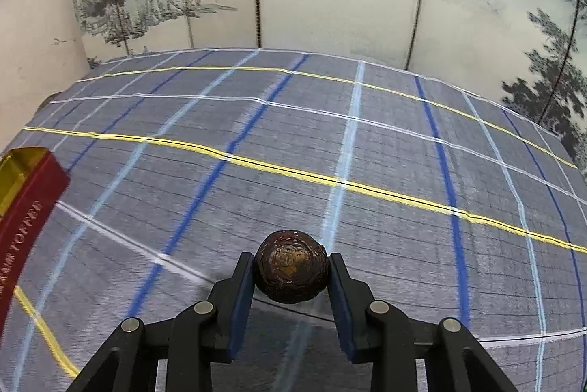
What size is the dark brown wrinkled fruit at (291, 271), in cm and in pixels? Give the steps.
Actual size ≈ 3.3 cm
Edge pixels: (291, 230), (291, 303)
Size in the image = 303 - 230 = 73 px
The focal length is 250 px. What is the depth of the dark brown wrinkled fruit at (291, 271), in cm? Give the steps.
Distance from the camera = focal length × actual size / size in the image = 250 × 3.3 / 73 = 11.3 cm
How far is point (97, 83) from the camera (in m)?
0.41
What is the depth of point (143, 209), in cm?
18.2
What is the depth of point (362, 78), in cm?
34.8
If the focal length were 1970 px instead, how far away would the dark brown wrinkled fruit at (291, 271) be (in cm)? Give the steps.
Distance from the camera = focal length × actual size / size in the image = 1970 × 3.3 / 73 = 89.1 cm
